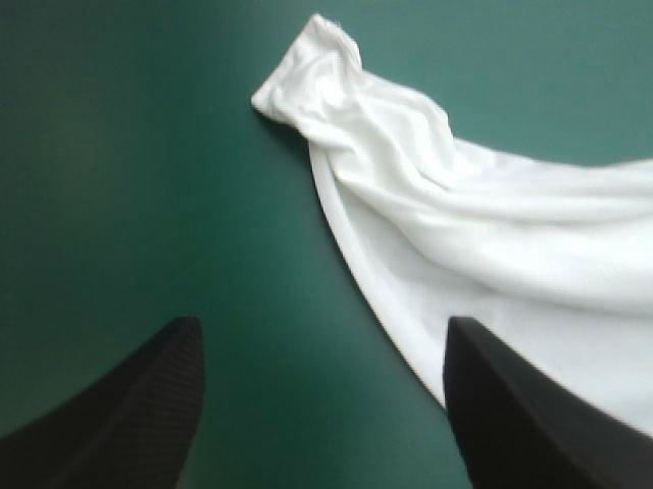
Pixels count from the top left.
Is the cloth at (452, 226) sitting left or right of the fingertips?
right
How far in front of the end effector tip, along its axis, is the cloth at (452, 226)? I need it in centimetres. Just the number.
17.9
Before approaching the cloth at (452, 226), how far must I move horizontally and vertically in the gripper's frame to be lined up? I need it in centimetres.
7.8 to the right / 3.9 down
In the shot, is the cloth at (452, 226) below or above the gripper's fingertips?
above
